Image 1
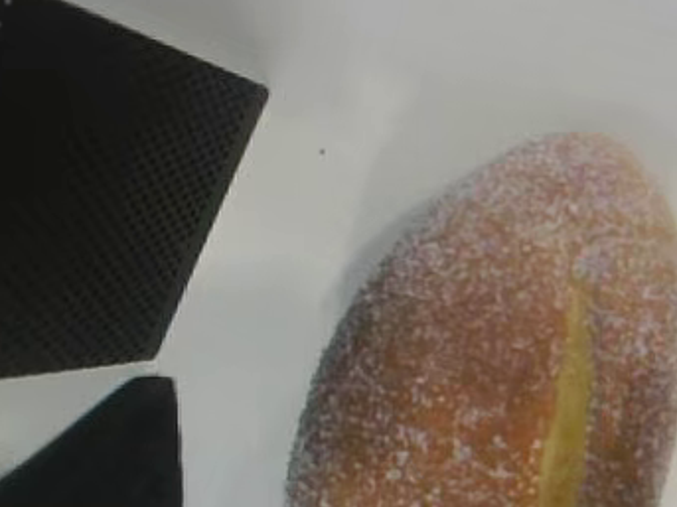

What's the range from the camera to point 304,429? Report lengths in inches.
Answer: About 6.4in.
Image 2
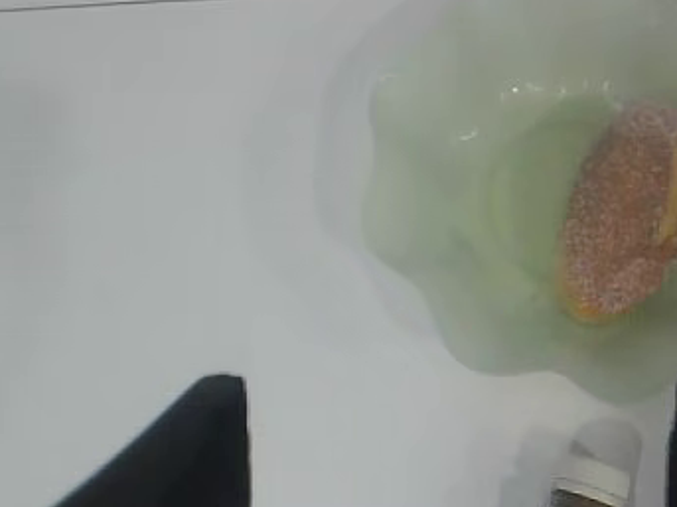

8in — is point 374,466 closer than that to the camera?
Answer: Nope.
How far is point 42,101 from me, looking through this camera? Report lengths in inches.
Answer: About 21.4in.
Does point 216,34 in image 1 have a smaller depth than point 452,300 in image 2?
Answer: Yep.
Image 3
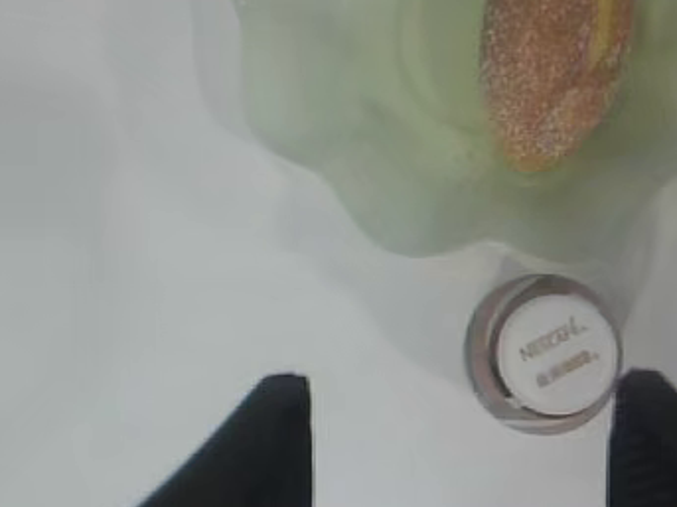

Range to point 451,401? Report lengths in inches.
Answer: About 16.5in.
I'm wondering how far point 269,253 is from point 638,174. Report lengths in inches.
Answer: About 6.5in.
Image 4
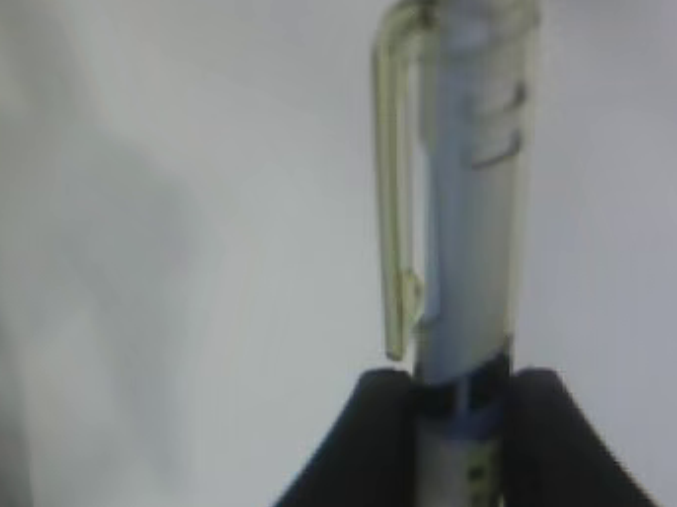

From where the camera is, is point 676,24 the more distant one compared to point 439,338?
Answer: Yep.
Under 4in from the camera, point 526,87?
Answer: Nope.
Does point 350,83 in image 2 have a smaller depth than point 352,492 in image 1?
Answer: Nope.
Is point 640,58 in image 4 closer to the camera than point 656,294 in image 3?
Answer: Yep.
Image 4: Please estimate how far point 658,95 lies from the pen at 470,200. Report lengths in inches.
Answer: About 6.0in.
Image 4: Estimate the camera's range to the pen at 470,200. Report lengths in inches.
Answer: About 3.6in.
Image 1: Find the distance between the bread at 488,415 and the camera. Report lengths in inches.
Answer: About 5.8in.
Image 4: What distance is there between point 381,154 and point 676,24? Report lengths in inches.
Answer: About 3.0in.
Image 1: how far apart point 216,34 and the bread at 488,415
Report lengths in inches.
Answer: About 5.2in.
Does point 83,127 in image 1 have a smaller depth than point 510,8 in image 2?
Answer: Yep.
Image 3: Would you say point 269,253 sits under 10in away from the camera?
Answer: Nope.
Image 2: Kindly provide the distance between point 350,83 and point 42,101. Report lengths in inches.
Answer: About 6.5in.
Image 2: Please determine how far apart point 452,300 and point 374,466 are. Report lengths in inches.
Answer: About 3.6in.
